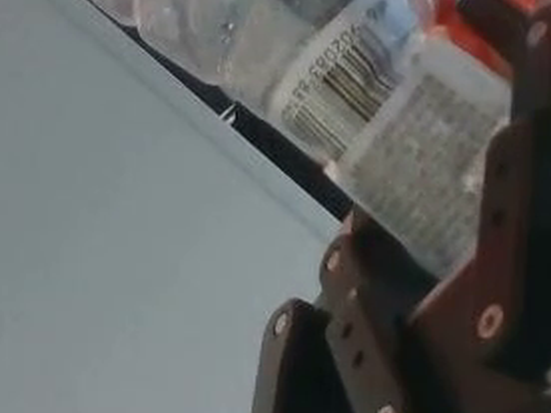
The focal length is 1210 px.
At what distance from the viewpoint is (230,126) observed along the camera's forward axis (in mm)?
1321

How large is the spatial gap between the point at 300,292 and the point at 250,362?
0.302ft

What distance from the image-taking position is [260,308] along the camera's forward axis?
4.256ft

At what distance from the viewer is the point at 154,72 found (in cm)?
131.4

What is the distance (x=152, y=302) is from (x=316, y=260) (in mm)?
182

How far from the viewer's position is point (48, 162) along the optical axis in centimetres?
128.7

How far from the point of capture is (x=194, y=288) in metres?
1.292

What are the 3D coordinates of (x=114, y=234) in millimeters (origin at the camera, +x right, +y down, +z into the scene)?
(-170, 30, 1288)

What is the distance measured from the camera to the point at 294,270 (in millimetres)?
1307

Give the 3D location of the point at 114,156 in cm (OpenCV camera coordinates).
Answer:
(-17.1, -5.3, 129.7)

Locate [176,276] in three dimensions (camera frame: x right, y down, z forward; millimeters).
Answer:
(-105, 74, 1291)

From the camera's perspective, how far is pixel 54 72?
1.299 m

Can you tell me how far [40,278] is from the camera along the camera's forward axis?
1.273 meters

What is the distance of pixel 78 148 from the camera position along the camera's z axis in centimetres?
129.3

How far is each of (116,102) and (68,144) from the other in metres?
0.068
